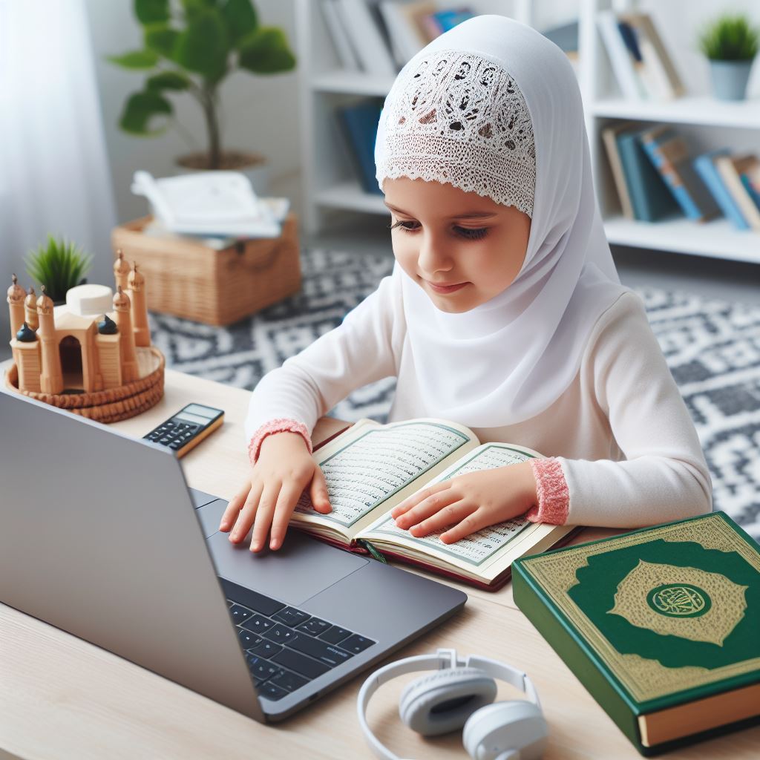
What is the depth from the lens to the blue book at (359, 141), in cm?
368.6
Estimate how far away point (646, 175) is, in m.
3.289
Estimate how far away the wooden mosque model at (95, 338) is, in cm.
122.5
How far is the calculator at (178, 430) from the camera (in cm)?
119.3
